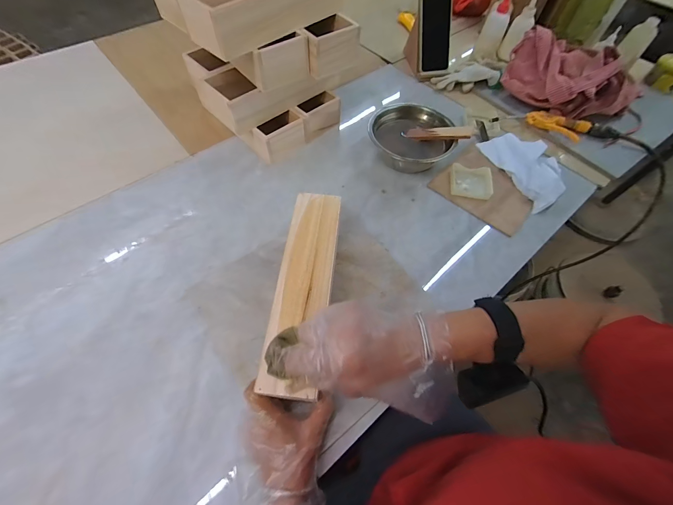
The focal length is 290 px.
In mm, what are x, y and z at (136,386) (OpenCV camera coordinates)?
(-268, 180, 395)

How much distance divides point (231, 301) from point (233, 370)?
0.101 meters

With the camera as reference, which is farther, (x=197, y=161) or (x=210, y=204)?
(x=197, y=161)

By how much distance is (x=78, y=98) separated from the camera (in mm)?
715

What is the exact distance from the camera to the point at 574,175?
0.615 metres

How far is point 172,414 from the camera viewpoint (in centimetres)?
37.9

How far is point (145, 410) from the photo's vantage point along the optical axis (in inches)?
14.97

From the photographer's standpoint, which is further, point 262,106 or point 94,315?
point 262,106

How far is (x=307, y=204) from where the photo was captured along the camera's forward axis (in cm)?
41.6

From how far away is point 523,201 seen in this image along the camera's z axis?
0.580m

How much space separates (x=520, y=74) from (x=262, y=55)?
25.81 inches

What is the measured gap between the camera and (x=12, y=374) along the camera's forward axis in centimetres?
39.4

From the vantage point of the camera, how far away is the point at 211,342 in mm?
421

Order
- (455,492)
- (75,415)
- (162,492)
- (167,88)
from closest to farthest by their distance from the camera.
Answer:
1. (455,492)
2. (162,492)
3. (75,415)
4. (167,88)

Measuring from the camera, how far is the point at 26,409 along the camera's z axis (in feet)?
1.232

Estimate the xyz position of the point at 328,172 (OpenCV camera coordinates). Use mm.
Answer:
(-18, -166, 615)

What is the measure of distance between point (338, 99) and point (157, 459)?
68.1 cm

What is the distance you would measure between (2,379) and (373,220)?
580mm

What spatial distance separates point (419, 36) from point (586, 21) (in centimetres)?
45.0

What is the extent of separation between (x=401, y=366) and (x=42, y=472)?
44.1 cm

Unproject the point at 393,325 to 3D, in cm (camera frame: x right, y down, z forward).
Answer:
(5.4, 6.9, 27.6)

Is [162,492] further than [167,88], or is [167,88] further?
[167,88]

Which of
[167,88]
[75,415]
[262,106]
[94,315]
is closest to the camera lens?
[75,415]
